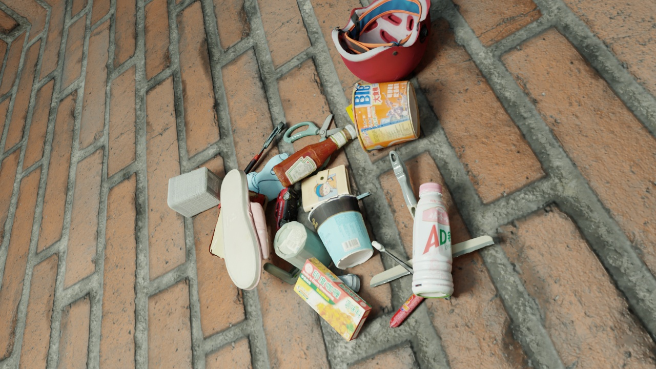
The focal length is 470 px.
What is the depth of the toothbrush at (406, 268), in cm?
85.2
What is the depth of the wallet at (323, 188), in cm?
105.5
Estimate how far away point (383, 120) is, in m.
0.925
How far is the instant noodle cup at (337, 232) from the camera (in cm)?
93.4
